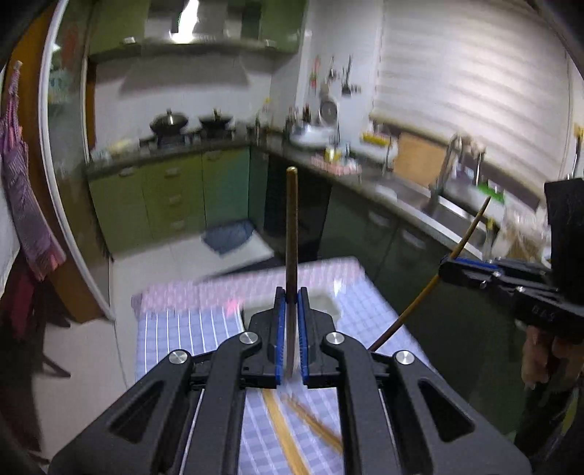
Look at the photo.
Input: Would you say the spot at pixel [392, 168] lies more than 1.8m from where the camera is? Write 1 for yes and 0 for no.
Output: 0
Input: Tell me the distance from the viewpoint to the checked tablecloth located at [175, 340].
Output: 0.38m
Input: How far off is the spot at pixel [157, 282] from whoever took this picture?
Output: 1.39m
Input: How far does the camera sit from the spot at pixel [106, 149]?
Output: 1.15m
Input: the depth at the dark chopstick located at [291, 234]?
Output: 0.11m
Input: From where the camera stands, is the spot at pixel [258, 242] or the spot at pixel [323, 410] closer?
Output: the spot at pixel [323, 410]
